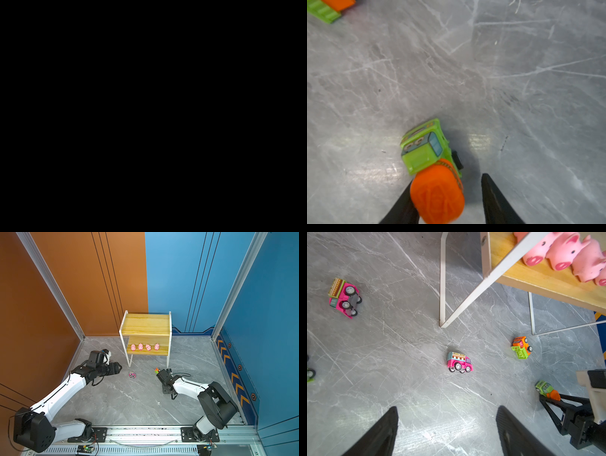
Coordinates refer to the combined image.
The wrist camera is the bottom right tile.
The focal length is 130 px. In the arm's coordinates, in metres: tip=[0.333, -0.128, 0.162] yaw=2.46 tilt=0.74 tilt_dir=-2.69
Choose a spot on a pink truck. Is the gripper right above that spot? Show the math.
Pink truck: pixel (459, 362)
Going straight down, the gripper lands at: (417, 387)
Gap right in the picture ≈ 0.073 m
Gap up in the picture ≈ 0.042 m
Picture right, in the arm's axes = (cos(yaw), sin(yaw)) = (cos(2.46), sin(2.46)) = (-0.777, 0.630)
Picture up, in the arm's axes = (-sin(yaw), cos(yaw)) = (-0.630, -0.777)
Move = gap right × picture right + gap up × picture up = 0.073 × (-0.777, 0.630) + 0.042 × (-0.630, -0.777) = (-0.083, 0.013) m
Goal = tip + move = (0.333, -0.128) + (-0.083, 0.013) = (0.250, -0.115) m
Length of the move = √((-0.083)² + 0.013²) = 0.084 m
Lined up (within 0.02 m)? 0.084 ≥ 0.02, so no
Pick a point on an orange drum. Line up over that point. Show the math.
Orange drum: pixel (546, 389)
Going straight down, the gripper lands at: (417, 387)
Gap right in the picture ≈ 0.330 m
Gap up in the picture ≈ -0.021 m
Picture right, in the arm's axes = (cos(yaw), sin(yaw)) = (cos(2.46), sin(2.46)) = (-0.777, 0.630)
Picture up, in the arm's axes = (-sin(yaw), cos(yaw)) = (-0.630, -0.777)
Move = gap right × picture right + gap up × picture up = 0.330 × (-0.777, 0.630) + (-0.021) × (-0.630, -0.777) = (-0.243, 0.224) m
Goal = tip + move = (0.333, -0.128) + (-0.243, 0.224) = (0.090, 0.096) m
Length of the move = √((-0.243)² + 0.224²) = 0.330 m
Already lined up (within 0.02 m)? 0.330 ≥ 0.02, so no
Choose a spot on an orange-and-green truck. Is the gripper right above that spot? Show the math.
Orange-and-green truck: pixel (522, 348)
Going straight down, the gripper lands at: (417, 387)
Gap right in the picture ≈ 0.243 m
Gap up in the picture ≈ 0.076 m
Picture right, in the arm's axes = (cos(yaw), sin(yaw)) = (cos(2.46), sin(2.46)) = (-0.777, 0.630)
Picture up, in the arm's axes = (-sin(yaw), cos(yaw)) = (-0.630, -0.777)
Move = gap right × picture right + gap up × picture up = 0.243 × (-0.777, 0.630) + 0.076 × (-0.630, -0.777) = (-0.237, 0.094) m
Goal = tip + move = (0.333, -0.128) + (-0.237, 0.094) = (0.096, -0.034) m
Length of the move = √((-0.237)² + 0.094²) = 0.255 m
Lined up (within 0.02 m)? 0.255 ≥ 0.02, so no
